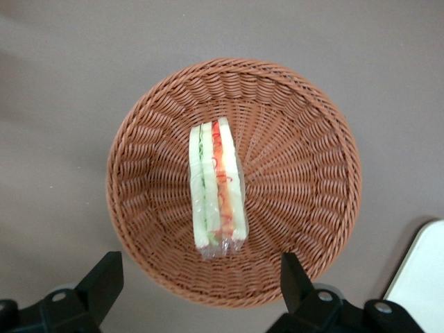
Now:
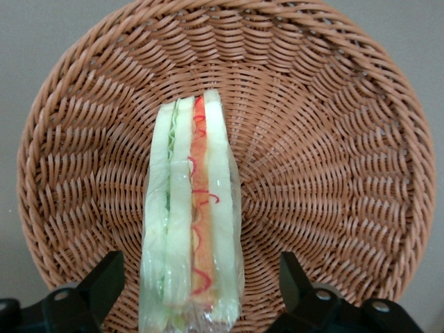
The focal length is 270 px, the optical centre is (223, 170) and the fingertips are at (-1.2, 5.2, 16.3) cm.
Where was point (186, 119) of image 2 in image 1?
[208, 136]
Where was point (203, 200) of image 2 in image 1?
[223, 180]
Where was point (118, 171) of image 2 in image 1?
[163, 172]
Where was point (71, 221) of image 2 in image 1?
[134, 205]
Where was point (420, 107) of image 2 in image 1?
[345, 123]
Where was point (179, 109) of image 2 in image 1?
[203, 130]
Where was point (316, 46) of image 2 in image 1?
[283, 90]
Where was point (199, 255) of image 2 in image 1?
[223, 207]
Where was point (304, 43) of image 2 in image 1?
[276, 88]
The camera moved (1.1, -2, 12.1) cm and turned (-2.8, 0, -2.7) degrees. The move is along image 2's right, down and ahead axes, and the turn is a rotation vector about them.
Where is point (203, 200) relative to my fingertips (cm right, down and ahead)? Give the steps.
Same point in image 1: (223, 180)
Lens distortion: small
Corrected for the turn = (223, 180) rotated by (2.8, 0, 2.7) degrees = (223, 167)
Parallax in y = 167 - 200 = -33 px
Pixels from centre = 167 - 170 = -3 px
Depth = (focal length * move down - pixels from centre * move ahead) / parallax = (270 * (-2) - (-3) * 12.1) / (-33) = (-540 - (-36.3)) / (-33) = -503.7 / (-33) = 15.3 cm
Right of the camera = (x - centre x) * depth / focal length = (203 - 223) * 15.3 / 270 = -1.1 cm
Down from the camera = (y - centre y) * depth / focal length = (200 - 170) * 15.3 / 270 = 1.7 cm
Offset = (right, down, depth) - fingertips = (-1.1, 1.7, 15.3) - (-1.2, 5.2, 16.3) = (0.1, -3.5, -1.0) cm
Between the fingers? no
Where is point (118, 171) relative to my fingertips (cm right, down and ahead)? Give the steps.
Same point in image 1: (163, 172)
Lens distortion: small
Corrected for the turn = (163, 172) rotated by (2.8, 0, 2.7) degrees = (163, 156)
Parallax in x = 163 - 118 = 45 px
Pixels from centre = 163 - 223 = -60 px
Depth = (focal length * move right - pixels from centre * move ahead) / parallax = (270 * 1.1 - (-60) * 12.1) / 45 = (297 - (-726)) / 45 = 1023 / 45 = 22.7 cm
Right of the camera = (x - centre x) * depth / focal length = (118 - 223) * 22.7 / 270 = -8.8 cm
Down from the camera = (y - centre y) * depth / focal length = (171 - 170) * 22.7 / 270 = 0.1 cm
Offset = (right, down, depth) - fingertips = (-8.8, 0.1, 22.7) - (-1.2, 5.2, 16.3) = (-7.6, -5.1, 6.4) cm
Between the fingers? no
